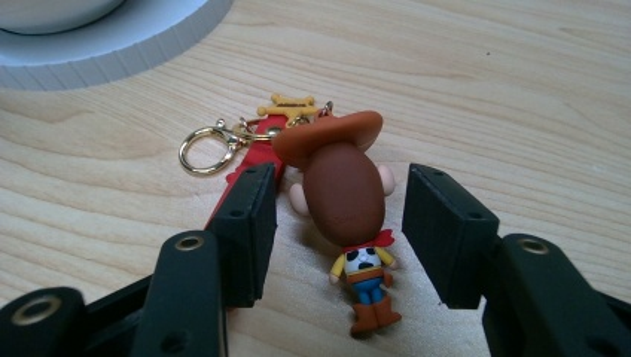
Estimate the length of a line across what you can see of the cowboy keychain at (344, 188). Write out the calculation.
True span ≈ 7.0 cm
Edges: (321, 113), (388, 324)
Apparent span = √((388 − 321)² + (324 − 113)²) = 221 px
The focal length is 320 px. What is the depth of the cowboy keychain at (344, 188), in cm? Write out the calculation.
Depth = focal length × true span / apparent span = 320 × 7.0 / 221 = 10.1 cm
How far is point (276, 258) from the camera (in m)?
0.12
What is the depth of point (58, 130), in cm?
14.6
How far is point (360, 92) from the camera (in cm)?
15.7
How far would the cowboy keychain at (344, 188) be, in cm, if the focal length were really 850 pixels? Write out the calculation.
Depth = focal length × true span / apparent span = 850 × 7.0 / 221 = 26.9 cm
